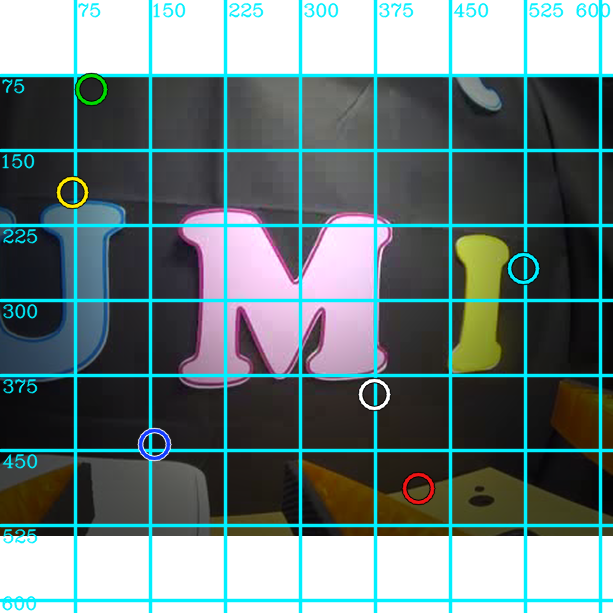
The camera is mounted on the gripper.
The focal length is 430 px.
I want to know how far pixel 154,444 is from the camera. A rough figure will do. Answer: About 63 centimetres.
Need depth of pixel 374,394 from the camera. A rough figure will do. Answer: About 74 centimetres.
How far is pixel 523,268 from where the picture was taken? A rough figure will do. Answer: About 85 centimetres.
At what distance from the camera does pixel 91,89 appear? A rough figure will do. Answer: About 55 centimetres.
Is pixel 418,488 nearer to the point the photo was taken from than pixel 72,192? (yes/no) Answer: No.
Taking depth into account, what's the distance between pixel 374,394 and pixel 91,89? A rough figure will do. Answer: About 77 centimetres.
